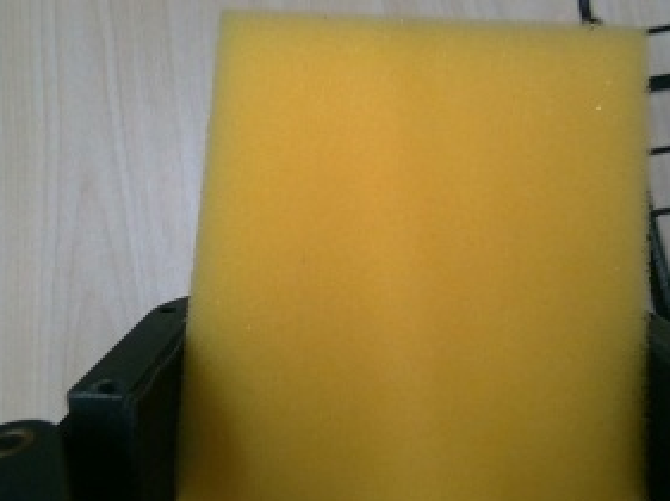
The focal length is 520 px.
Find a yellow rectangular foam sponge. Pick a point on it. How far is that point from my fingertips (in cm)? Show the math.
Where the fingertips would meet: at (385, 316), depth ≈ 11.2 cm
Yellow rectangular foam sponge: at (413, 359), depth ≈ 7.3 cm
Forward = object depth − fingertip depth = 7.3 − 11.2 = -3.9 cm
Right of the fingertips ≈ 0.1 cm
Down from the fingertips ≈ 0.4 cm
Distance = √(forward² + right² + down²) = √((-3.9)² + 0.1² + 0.4²) = 3.9 cm
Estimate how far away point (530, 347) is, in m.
0.073
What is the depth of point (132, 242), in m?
0.184
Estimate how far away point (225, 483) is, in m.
0.073
